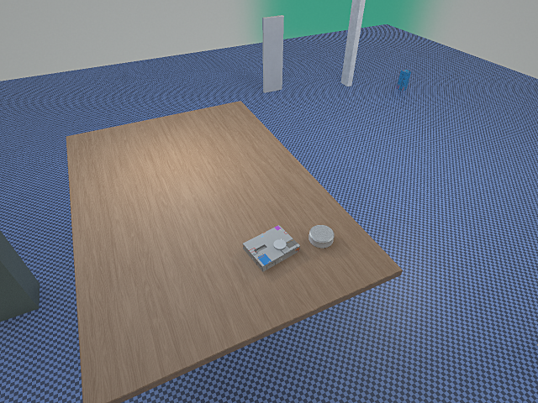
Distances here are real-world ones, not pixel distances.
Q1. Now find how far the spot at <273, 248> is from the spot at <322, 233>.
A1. roughly 18 cm

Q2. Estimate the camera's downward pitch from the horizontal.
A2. roughly 41°

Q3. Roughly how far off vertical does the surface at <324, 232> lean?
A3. roughly 90°

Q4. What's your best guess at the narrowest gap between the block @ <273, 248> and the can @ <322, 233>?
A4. roughly 5 cm

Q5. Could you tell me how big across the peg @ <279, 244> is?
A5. roughly 4 cm

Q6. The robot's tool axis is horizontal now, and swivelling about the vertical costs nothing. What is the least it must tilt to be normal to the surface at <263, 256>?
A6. roughly 89°

